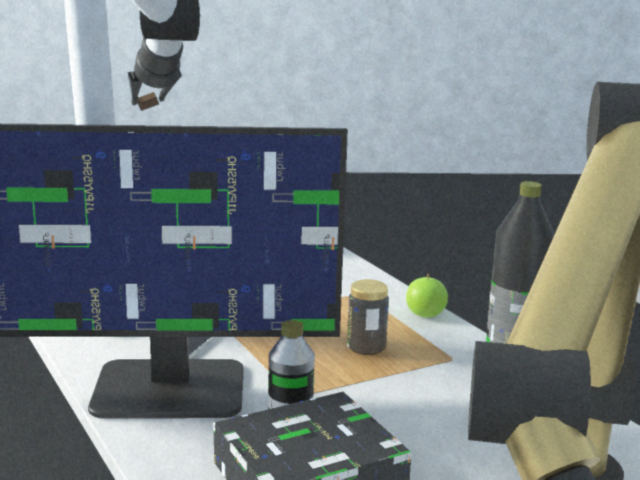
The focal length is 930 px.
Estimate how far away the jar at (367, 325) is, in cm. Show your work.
True span ≈ 12.2 cm
Opposite edges: (366, 354), (369, 279)
Apparent span = √((369 - 366)² + (354 - 279)²) = 75 px
Distance = focal length × true span / apparent span = 930 × 12.2 / 75 = 151.3 cm
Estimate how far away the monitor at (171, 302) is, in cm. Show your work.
True span ≈ 41.0 cm
Opposite edges: (170, 417), (174, 126)
Apparent span = √((174 - 170)² + (417 - 126)²) = 291 px
Distance = focal length × true span / apparent span = 930 × 41.0 / 291 = 131.0 cm
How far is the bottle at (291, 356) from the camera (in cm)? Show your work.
True span ≈ 11.4 cm
Opposite edges: (291, 320), (291, 403)
Apparent span = 403 - 320 = 83 px
Distance = focal length × true span / apparent span = 930 × 11.4 / 83 = 127.7 cm
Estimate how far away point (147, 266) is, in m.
1.32
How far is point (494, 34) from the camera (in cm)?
500.8
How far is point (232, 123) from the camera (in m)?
5.08
